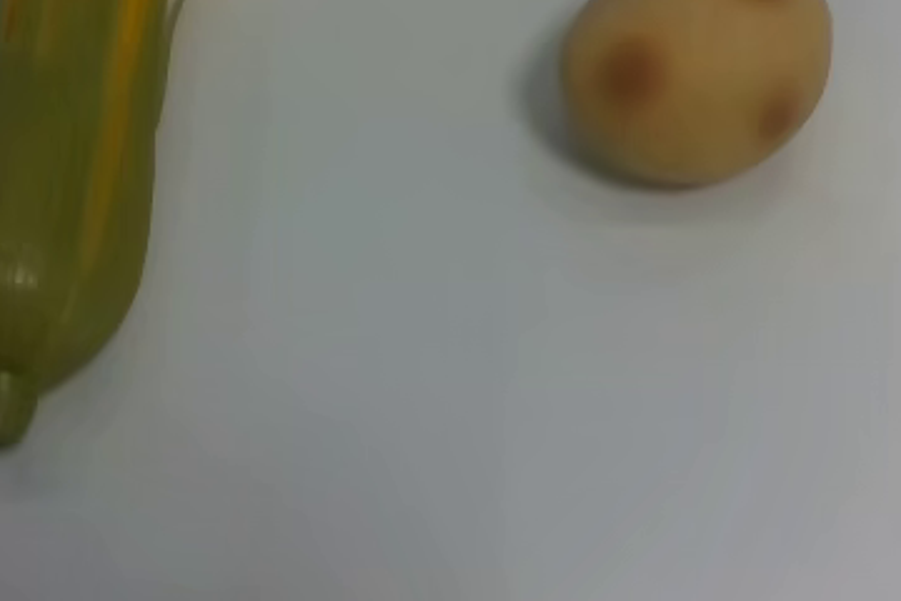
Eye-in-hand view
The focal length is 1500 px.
**Is the corn cob located at (58, 121) on the gripper's right or left side?**
Left.

**How far forward of the tool tip is the corn cob located at (58, 121), along the tool axis (centimeters)? No need to be exact.**
25cm.

